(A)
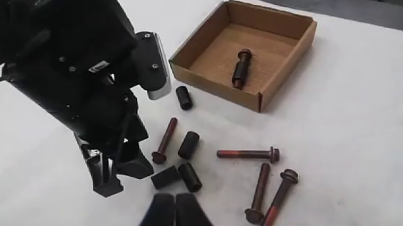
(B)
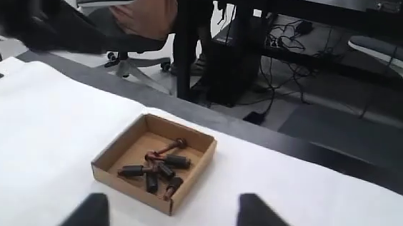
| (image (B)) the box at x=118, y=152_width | 157 mm |
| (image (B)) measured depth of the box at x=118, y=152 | 608 mm |
